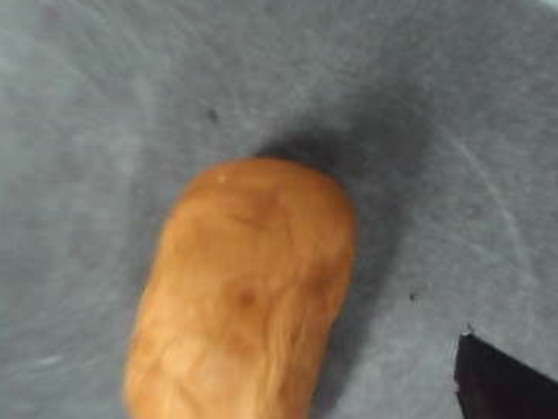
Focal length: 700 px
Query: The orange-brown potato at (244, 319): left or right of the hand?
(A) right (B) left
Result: A
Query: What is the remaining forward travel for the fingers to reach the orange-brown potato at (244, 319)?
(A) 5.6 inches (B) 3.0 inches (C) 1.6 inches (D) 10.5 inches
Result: C
